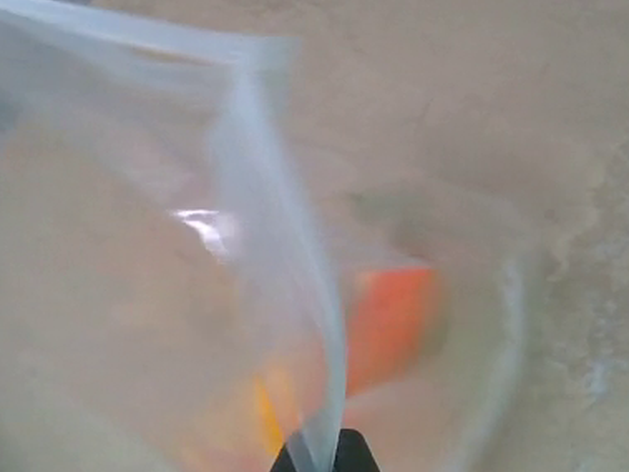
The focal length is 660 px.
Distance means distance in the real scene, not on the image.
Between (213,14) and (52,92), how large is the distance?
176 mm

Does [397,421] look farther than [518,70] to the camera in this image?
No

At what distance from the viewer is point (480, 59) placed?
0.430 m

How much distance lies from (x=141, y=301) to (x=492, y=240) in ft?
0.836

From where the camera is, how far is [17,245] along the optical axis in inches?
21.93

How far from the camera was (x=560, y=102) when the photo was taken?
1.308ft

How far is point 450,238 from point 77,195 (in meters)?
0.321

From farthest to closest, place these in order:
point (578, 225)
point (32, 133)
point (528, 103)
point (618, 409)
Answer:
point (32, 133), point (528, 103), point (578, 225), point (618, 409)

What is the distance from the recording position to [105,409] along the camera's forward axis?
18.18 inches

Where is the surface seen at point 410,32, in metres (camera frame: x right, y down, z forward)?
(0.068, -0.143, 0.460)

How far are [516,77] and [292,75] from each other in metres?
0.164

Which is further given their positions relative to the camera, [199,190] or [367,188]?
[199,190]

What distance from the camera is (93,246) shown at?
1.705 feet

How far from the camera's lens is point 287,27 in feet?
1.667

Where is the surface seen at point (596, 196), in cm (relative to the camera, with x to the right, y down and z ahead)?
(16.1, -2.2, 37.2)

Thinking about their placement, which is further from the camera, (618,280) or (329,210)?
(329,210)

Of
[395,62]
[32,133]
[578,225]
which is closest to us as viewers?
[578,225]

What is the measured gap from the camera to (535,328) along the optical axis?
362 mm

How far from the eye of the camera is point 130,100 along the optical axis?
0.547 metres

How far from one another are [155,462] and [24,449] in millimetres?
119

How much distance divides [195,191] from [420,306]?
200 mm

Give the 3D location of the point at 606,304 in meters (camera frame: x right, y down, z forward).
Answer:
(0.157, 0.037, 0.350)

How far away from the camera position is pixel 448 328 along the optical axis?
0.382 m
